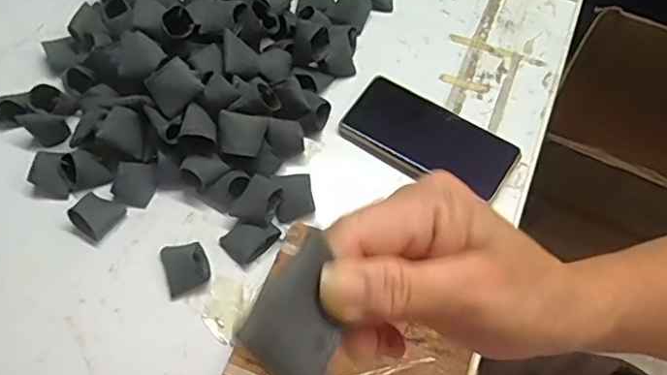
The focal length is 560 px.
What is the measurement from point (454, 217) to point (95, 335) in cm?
37.7

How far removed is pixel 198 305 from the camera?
47.3cm

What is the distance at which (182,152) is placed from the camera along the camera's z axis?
0.502m

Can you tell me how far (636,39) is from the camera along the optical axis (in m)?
1.030

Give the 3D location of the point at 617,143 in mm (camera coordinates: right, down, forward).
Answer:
(666, -102, 1308)

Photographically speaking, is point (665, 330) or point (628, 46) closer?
point (665, 330)

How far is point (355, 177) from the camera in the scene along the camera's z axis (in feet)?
1.743

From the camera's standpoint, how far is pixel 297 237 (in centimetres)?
48.6

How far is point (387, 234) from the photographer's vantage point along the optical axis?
0.193m

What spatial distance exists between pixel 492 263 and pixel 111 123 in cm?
40.6

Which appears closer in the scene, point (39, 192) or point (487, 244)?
point (487, 244)

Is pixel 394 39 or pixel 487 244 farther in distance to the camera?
pixel 394 39

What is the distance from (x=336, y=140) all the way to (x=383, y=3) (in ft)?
0.588

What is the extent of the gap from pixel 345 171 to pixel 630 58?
2.671ft

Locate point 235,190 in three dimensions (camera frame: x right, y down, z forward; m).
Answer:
(-0.089, 0.003, 0.504)

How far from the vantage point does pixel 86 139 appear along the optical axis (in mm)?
525

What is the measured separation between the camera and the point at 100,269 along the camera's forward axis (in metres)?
0.490

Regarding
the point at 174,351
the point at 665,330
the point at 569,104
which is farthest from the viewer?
the point at 569,104

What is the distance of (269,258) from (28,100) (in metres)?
0.282

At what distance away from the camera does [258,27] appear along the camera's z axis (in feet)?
1.784

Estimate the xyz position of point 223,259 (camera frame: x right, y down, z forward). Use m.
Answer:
(-0.096, 0.063, 0.489)

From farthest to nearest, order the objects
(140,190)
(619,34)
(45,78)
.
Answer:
(619,34) > (45,78) > (140,190)

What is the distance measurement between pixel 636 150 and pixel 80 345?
125.6 cm
